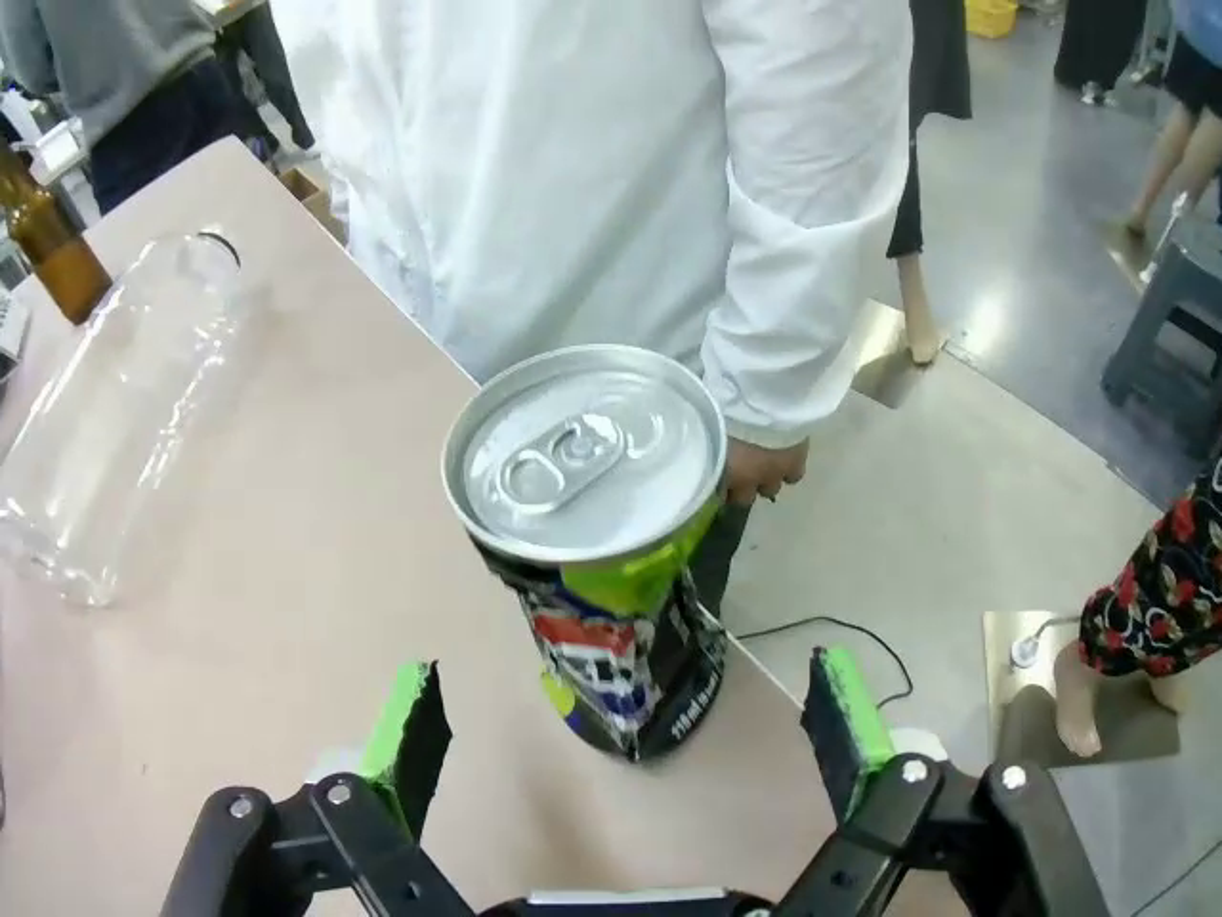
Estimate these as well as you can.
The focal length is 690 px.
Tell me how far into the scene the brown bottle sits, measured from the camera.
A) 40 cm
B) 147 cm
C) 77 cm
A) 40 cm
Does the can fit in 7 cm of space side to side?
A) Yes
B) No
A) Yes
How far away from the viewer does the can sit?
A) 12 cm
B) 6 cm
A) 12 cm
